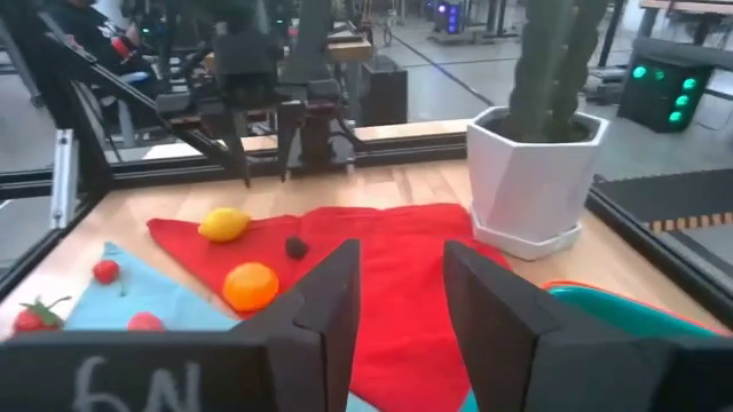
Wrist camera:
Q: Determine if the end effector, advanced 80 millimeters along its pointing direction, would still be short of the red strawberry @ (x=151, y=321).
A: yes
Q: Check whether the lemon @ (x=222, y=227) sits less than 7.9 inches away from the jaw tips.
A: no
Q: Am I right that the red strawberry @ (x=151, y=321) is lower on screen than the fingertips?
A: yes
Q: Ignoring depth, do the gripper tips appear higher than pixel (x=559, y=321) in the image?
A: yes
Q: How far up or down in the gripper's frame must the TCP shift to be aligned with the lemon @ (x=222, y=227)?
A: down: 132 millimeters
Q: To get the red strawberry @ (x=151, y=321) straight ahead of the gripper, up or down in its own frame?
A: down
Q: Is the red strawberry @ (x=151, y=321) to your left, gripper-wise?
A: yes
